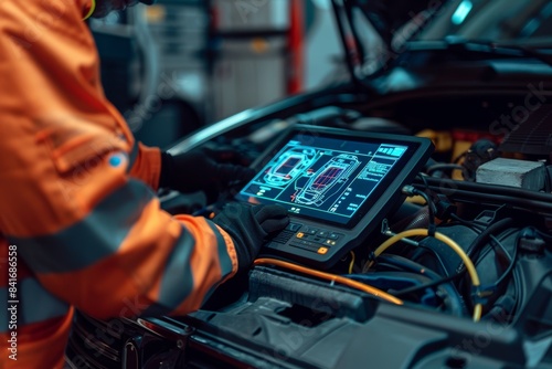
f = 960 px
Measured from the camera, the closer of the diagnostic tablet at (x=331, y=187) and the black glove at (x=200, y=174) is the diagnostic tablet.
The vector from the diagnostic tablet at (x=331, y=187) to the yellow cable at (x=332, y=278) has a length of 21 cm.
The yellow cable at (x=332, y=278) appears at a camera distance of 138 cm.
